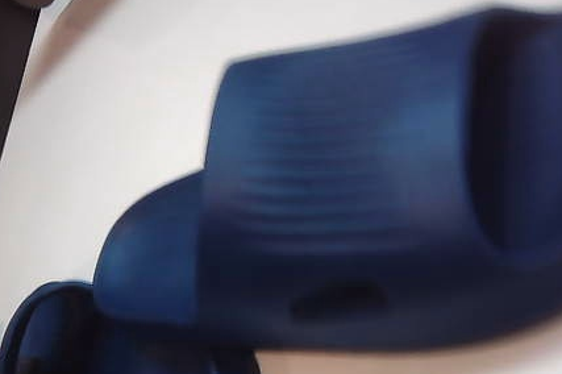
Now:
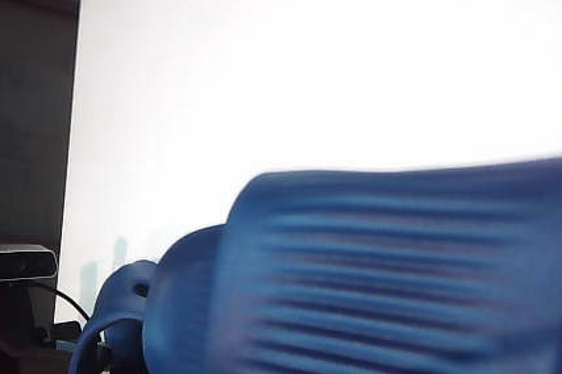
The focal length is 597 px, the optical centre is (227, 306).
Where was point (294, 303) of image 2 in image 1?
[277, 118]
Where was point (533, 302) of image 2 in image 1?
[441, 81]
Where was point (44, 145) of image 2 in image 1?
out of view
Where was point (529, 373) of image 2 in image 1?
[443, 115]
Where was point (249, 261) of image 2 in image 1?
[242, 97]
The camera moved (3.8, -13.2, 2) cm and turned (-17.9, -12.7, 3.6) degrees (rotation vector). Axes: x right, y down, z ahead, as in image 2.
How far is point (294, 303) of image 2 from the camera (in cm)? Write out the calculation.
Match in image 1: (277, 118)
Lens distortion: small
Corrected for the turn = (277, 118) rotated by (17.9, 12.7, -3.6) degrees = (416, -143)
Shift in y = -143 - 303 = -446 px
Pixels from centre = -143 - 306 = -449 px
Depth = (focal length * move down - pixels from centre * move ahead) / shift = (597 * (-13.2) - (-449) * 2) / (-446) = (-7880.4 - (-898)) / (-446) = -6982.4 / (-446) = 15.7 cm
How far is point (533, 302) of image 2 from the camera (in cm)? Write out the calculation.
Match in image 1: (441, 81)
Lens distortion: small
Corrected for the turn = (441, 81) rotated by (17.9, 12.7, -3.6) degrees = (649, -246)
Shift in y = -246 - 302 = -548 px
Pixels from centre = -246 - 306 = -552 px
Depth = (focal length * move down - pixels from centre * move ahead) / shift = (597 * (-13.2) - (-552) * 2) / (-548) = (-7880.4 - (-1104)) / (-548) = -6776.4 / (-548) = 12.4 cm
